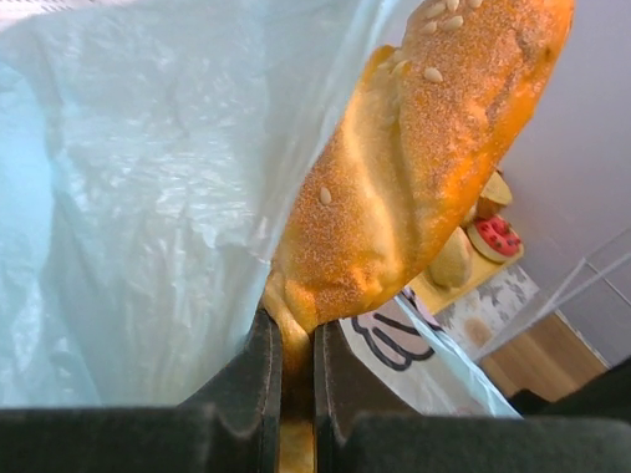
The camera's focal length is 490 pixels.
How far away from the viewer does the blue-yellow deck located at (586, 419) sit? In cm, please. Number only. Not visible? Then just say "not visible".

not visible

Find the depth of the golden bread loaf located at (430, 157). In cm, please. Number only. Not visible? Then just say "not visible".

11.5

For this image, determine the depth of the surface at (514, 230). In cm, please. Number only.

66.5

What is the true 3D distance from the surface at (232, 385) to the surface at (289, 351)? In cm, please. Number only.

3.0

